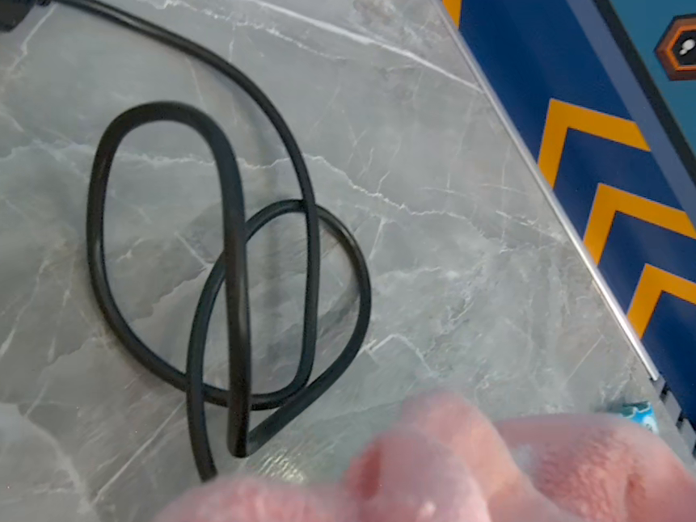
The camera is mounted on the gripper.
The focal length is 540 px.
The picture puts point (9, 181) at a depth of 222 mm.
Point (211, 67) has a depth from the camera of 297 mm.
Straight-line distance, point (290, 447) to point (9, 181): 161 mm.
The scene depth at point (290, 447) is 254 mm.
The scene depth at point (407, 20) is 411 mm.
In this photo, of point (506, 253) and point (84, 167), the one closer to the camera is point (84, 167).
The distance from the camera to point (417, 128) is 379 mm.
